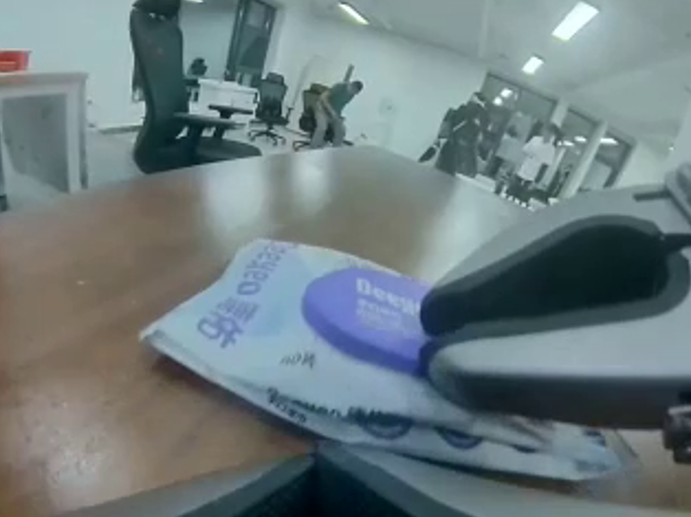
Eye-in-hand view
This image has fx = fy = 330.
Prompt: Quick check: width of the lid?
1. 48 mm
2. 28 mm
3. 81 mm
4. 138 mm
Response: 1. 48 mm

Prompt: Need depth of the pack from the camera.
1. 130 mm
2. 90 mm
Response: 1. 130 mm

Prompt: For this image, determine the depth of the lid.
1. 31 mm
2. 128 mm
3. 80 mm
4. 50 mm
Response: 2. 128 mm

